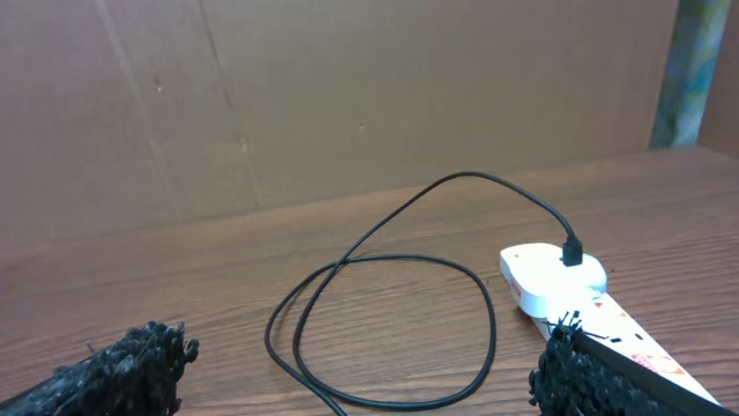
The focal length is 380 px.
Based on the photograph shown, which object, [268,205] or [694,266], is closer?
[694,266]

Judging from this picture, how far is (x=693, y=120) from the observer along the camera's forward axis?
0.588 m

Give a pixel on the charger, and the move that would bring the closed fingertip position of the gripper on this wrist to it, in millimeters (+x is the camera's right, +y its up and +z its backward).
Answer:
(341, 265), offset (-31, -39, -381)

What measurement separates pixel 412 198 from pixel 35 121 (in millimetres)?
611

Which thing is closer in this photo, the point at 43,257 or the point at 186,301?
the point at 186,301

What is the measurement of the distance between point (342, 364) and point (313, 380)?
0.094ft

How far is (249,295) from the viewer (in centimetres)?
45.3

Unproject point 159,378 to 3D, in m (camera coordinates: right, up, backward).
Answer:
(-0.047, -0.039, -0.085)

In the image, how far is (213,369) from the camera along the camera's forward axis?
13.94 inches

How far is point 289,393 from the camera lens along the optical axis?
0.313m

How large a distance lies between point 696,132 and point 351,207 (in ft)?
1.859

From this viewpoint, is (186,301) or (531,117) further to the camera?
(531,117)

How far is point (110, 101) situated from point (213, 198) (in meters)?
0.210

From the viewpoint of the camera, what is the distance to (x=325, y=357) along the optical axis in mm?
343

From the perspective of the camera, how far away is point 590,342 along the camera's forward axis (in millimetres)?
80

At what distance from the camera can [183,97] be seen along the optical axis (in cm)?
57.2

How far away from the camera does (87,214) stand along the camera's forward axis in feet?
2.150

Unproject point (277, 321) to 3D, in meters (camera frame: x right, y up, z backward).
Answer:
(-0.094, -0.123, -0.400)
